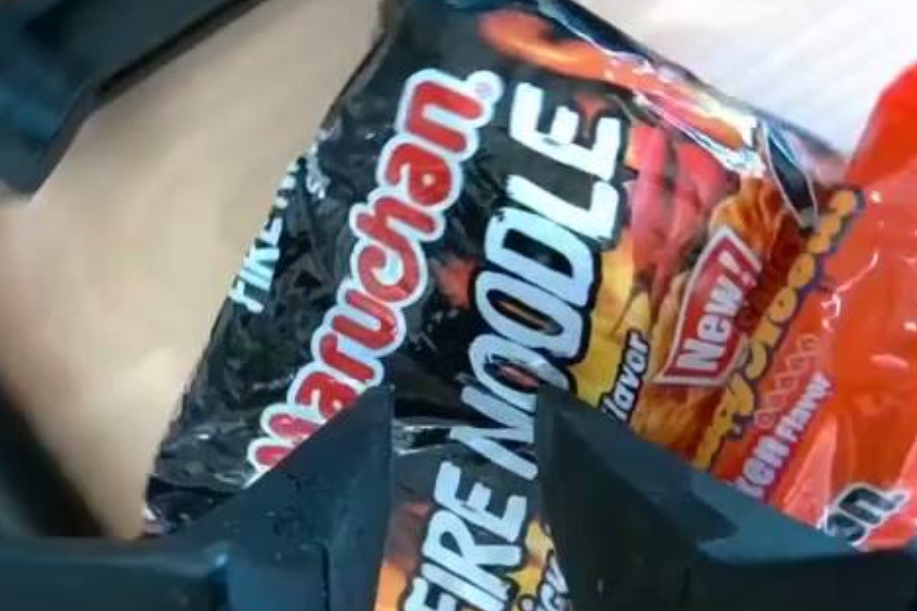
From the current fingertip position, the dark Fire Noodle packet at (495,276) is reached by moving 0.5 centimetres right, 2.3 centimetres up and 0.4 centimetres forward.
